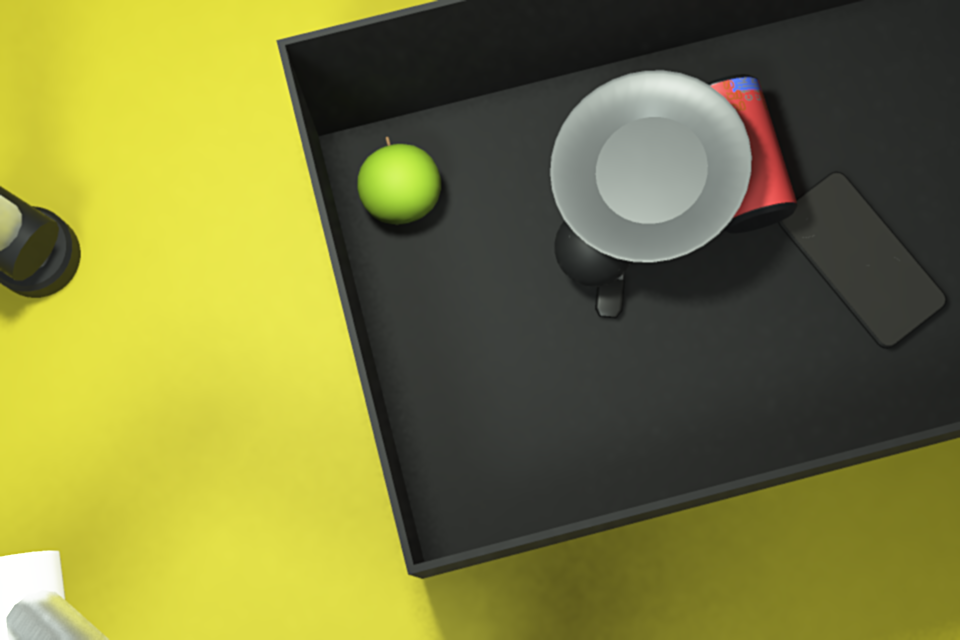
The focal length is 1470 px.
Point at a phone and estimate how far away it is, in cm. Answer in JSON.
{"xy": [863, 260], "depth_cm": 125.8}
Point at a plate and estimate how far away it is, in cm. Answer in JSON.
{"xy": [650, 166], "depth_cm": 120.9}
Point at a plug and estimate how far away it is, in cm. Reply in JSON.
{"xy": [610, 299], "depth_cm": 125.0}
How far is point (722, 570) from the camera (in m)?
1.221
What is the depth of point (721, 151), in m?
1.192
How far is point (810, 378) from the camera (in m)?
1.247
